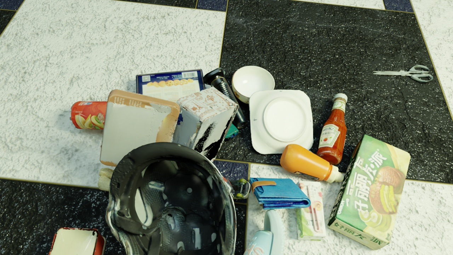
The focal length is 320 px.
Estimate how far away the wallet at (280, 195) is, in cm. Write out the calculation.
Opposite edges: (250, 179), (310, 204)
True size ~ 13.8 cm
Size in pixels = sqrt((310 - 250)**2 + (204 - 179)**2) = 65 px
Depth = focal length * true size / size in pixels = 320 * 13.8 / 65 = 67.9 cm
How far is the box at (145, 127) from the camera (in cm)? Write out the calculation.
Opposite edges: (103, 128), (230, 125)
True size ~ 26.3 cm
Size in pixels = sqrt((230 - 103)**2 + (128 - 125)**2) = 127 px
Depth = focal length * true size / size in pixels = 320 * 26.3 / 127 = 66.3 cm
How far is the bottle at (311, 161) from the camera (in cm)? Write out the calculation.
Opposite edges: (284, 149), (341, 181)
True size ~ 15.3 cm
Size in pixels = sqrt((341 - 284)**2 + (181 - 149)**2) = 65 px
Depth = focal length * true size / size in pixels = 320 * 15.3 / 65 = 75.3 cm
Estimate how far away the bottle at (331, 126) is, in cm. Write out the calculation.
Opposite edges: (342, 93), (328, 161)
True size ~ 17.8 cm
Size in pixels = sqrt((342 - 328)**2 + (161 - 93)**2) = 69 px
Depth = focal length * true size / size in pixels = 320 * 17.8 / 69 = 82.6 cm
